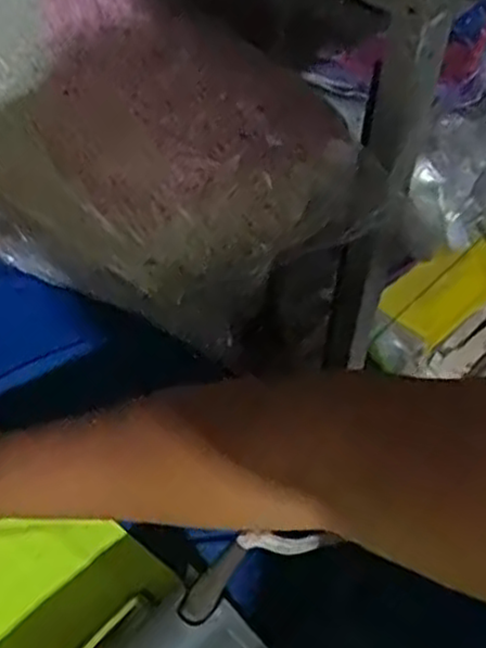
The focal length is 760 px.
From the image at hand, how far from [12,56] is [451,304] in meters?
0.884

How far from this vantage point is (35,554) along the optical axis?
510 mm

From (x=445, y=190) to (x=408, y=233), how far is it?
0.147ft

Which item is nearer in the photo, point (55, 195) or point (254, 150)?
point (254, 150)

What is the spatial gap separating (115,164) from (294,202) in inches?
4.81

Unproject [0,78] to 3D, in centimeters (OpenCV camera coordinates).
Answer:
(-17.2, -17.4, 51.8)

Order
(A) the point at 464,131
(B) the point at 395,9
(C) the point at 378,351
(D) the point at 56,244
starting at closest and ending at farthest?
(B) the point at 395,9, (D) the point at 56,244, (A) the point at 464,131, (C) the point at 378,351

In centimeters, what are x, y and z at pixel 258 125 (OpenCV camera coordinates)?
(0.9, -12.0, 45.3)

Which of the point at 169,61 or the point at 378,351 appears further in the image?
the point at 378,351

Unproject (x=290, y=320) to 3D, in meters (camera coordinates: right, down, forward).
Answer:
(0.048, -0.005, 0.792)

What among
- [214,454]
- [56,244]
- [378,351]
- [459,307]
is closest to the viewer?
[214,454]

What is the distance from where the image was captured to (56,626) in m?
0.491

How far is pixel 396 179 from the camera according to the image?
0.556 meters

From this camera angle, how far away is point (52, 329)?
592mm

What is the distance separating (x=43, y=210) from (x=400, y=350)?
65.0cm

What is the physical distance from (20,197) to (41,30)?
124mm

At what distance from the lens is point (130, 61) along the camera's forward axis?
483 millimetres

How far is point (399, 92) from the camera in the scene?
1.588 feet

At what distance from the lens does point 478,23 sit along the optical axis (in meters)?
0.656

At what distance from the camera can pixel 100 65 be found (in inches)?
19.02

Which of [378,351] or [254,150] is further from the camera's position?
[378,351]

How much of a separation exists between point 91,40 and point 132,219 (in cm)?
12.7

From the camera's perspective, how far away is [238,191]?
0.461 m
